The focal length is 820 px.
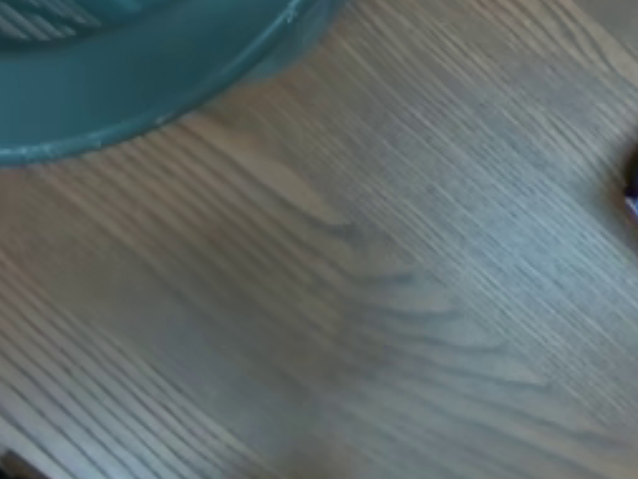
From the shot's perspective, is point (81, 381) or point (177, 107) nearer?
point (177, 107)

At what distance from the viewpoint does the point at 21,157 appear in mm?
144

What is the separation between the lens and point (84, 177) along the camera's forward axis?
1.415 feet

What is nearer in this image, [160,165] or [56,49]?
[56,49]

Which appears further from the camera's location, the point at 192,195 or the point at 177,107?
the point at 192,195

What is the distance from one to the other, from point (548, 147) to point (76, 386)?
0.877 feet

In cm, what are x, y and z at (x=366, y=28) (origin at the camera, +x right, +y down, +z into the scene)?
(2.6, -10.7, 41.8)

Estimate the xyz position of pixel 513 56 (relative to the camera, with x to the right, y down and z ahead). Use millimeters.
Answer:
(101, -95, 414)

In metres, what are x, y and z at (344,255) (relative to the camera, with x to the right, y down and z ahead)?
(0.014, 0.008, 0.424)

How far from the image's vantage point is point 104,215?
1.415 feet

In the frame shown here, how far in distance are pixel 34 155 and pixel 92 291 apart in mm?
299

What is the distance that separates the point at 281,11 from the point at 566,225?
0.308 m

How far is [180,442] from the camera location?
43.3cm

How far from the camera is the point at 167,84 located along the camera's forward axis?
0.140 meters

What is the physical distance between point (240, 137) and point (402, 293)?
4.46 inches

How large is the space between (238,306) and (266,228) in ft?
0.138

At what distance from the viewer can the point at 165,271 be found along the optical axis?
43.0cm

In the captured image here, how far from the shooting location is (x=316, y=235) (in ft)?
1.391

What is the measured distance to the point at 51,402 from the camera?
0.437m

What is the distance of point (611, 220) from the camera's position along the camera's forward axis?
16.25 inches

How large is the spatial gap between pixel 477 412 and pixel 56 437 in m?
0.212
